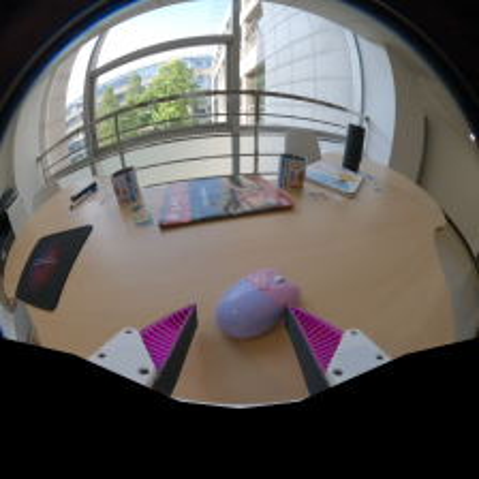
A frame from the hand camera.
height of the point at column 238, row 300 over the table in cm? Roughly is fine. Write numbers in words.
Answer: Four centimetres
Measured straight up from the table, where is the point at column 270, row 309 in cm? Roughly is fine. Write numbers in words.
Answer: Four centimetres
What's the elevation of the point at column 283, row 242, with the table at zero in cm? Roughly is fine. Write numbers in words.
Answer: Zero centimetres
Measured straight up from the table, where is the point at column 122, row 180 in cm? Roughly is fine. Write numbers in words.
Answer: Seven centimetres
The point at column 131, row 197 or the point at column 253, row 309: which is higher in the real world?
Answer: The point at column 253, row 309
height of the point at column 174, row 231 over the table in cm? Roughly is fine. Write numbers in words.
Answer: Zero centimetres
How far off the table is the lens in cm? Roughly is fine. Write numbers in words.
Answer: Twenty centimetres
